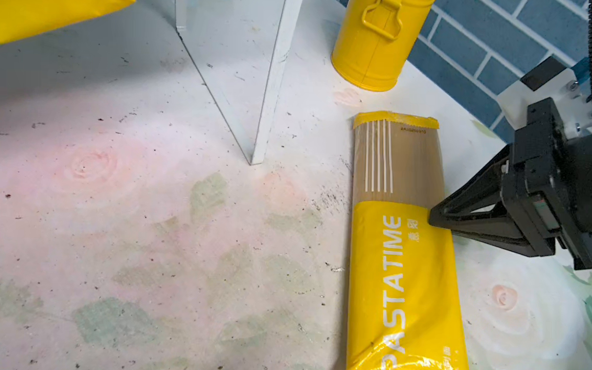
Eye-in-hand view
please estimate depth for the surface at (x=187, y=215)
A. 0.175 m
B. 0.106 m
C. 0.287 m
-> C.
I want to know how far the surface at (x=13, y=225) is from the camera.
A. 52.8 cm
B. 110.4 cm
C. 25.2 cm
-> C.
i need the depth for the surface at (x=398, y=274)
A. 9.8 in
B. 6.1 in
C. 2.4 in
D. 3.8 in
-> A.
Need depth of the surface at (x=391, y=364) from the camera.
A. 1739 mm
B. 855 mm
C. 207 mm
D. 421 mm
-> C.
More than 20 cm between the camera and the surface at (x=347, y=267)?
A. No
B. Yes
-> B.
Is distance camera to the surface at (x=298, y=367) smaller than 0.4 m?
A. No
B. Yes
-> B.
